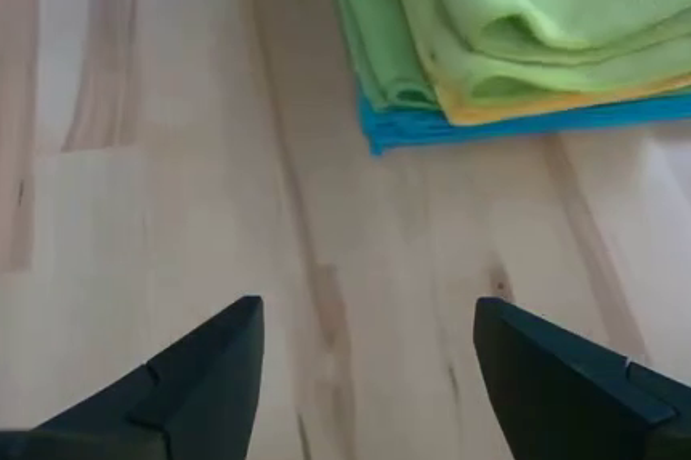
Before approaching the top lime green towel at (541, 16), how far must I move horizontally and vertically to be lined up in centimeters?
Correction is 6.3 cm to the right and 6.2 cm up.
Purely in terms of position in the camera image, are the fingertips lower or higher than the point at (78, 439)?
The fingertips are higher in the camera image.
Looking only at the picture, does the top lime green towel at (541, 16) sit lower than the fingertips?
No.
